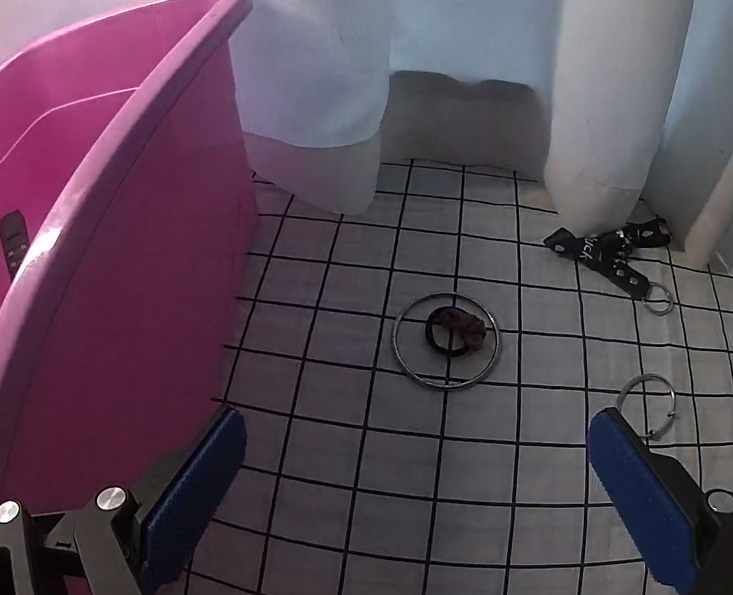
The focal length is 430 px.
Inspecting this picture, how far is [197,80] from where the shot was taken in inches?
7.06

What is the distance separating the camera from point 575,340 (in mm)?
271

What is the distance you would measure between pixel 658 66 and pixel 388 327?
23.6 cm

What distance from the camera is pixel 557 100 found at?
24.7cm

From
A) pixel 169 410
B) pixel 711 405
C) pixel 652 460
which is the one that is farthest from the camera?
pixel 711 405

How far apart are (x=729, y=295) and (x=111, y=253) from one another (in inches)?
17.15

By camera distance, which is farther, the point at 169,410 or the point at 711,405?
the point at 711,405

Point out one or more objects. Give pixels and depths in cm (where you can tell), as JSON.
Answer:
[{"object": "small bangle", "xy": [652, 403]}, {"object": "checked cloth", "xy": [418, 521], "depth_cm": 22.3}, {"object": "dark hair tie", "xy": [453, 329]}]

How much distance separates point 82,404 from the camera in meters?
0.129

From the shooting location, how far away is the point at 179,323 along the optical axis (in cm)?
21.5

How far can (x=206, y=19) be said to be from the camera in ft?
0.546

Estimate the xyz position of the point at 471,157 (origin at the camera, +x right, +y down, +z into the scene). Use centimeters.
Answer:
(9.1, -12.5, 35.9)

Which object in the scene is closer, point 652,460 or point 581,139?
point 652,460

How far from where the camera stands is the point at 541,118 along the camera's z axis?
1.000 ft

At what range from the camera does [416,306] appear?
294mm

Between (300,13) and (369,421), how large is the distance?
0.247 m

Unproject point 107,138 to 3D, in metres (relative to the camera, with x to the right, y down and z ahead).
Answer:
(-0.091, -0.053, 0.120)

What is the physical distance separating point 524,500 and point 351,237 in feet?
0.732
